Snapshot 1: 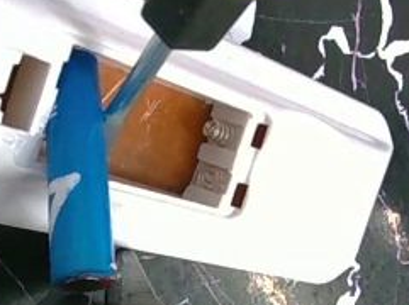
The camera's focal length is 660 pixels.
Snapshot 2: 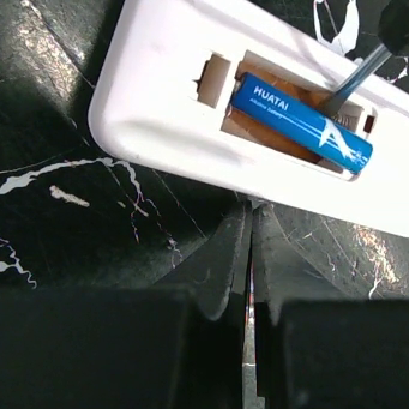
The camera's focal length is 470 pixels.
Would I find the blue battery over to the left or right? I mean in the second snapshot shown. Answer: right
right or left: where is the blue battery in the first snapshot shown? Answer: left
